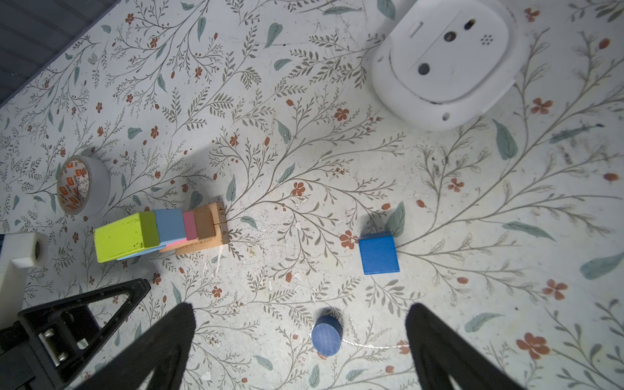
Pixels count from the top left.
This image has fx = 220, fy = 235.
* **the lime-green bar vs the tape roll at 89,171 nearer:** the lime-green bar
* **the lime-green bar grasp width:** 1.2 inches
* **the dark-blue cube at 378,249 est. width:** 1.2 inches
